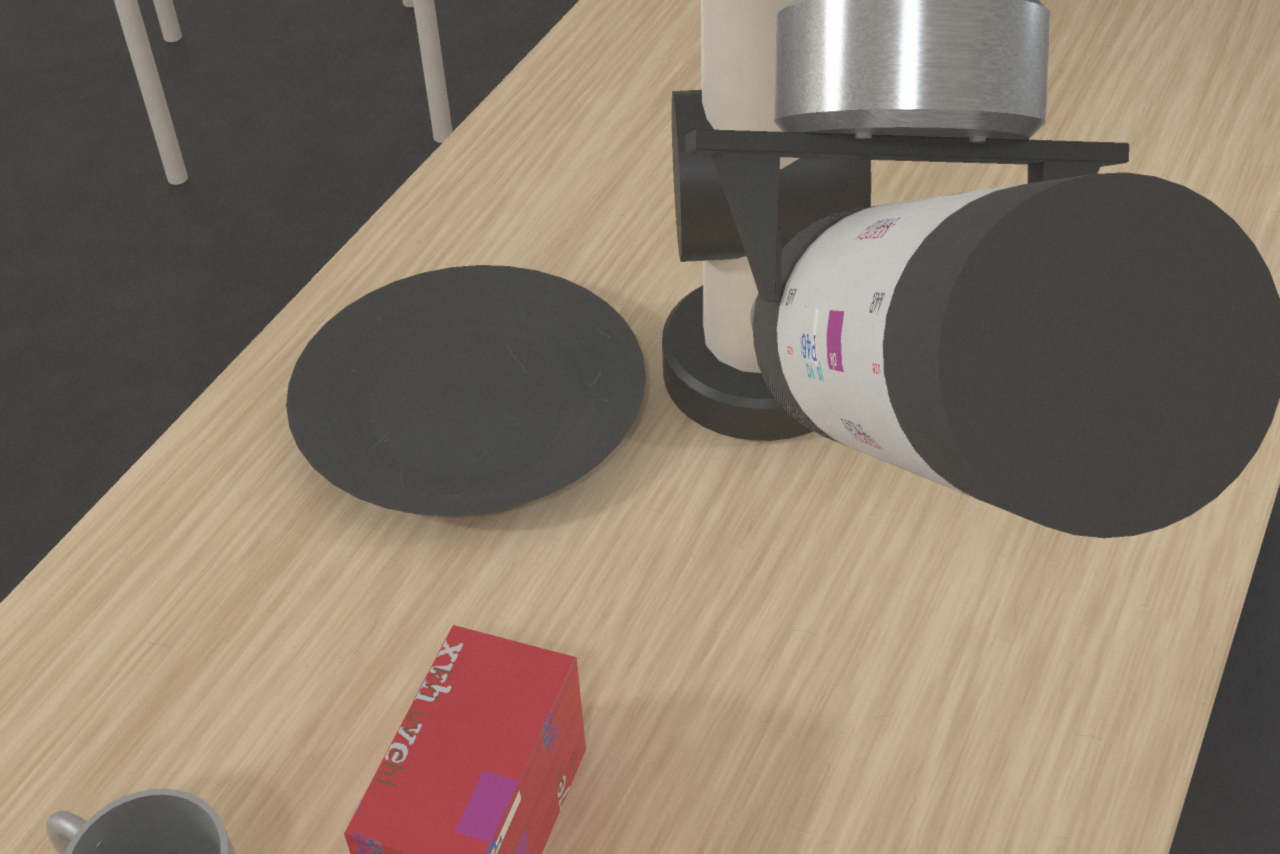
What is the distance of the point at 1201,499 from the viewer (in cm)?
34.0

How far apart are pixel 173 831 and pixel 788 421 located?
41.6cm

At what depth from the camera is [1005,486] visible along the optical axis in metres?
0.334

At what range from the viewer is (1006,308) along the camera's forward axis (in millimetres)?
330

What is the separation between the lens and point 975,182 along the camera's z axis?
1.130 m

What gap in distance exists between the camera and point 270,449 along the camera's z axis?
97.1 cm

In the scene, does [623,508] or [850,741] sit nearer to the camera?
[850,741]

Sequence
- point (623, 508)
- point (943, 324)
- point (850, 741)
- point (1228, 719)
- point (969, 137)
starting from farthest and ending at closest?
point (1228, 719), point (623, 508), point (850, 741), point (969, 137), point (943, 324)

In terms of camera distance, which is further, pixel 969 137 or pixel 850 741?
pixel 850 741

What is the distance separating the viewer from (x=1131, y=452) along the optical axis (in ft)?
1.106

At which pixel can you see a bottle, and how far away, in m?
(1036, 346), 0.332 m

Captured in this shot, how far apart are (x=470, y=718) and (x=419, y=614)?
15.3 centimetres

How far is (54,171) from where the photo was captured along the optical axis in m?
2.310

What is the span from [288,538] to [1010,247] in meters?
0.660

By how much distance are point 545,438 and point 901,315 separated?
24.35 inches

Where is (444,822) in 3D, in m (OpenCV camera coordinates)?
(-0.085, 0.171, 0.699)

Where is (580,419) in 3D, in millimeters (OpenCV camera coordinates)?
(-36, -4, 969)

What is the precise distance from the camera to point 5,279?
214.5cm
